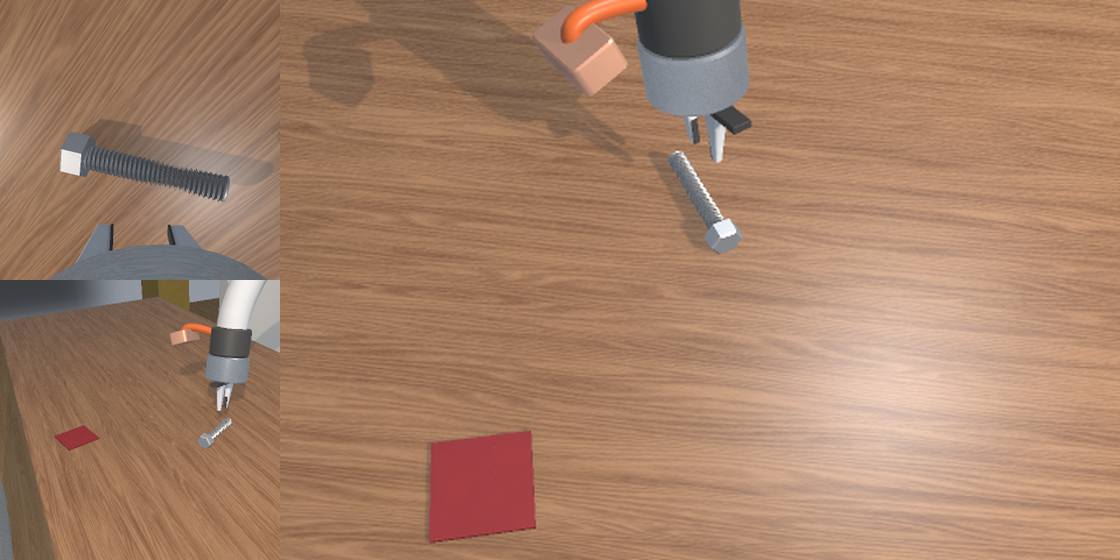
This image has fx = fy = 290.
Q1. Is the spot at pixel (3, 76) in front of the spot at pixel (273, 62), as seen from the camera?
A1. no

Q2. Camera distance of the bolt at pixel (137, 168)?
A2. It's roughly 169 mm from the lens.

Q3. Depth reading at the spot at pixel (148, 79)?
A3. Its depth is about 171 mm.

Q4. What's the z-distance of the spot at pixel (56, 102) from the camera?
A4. 187 mm, roughly.

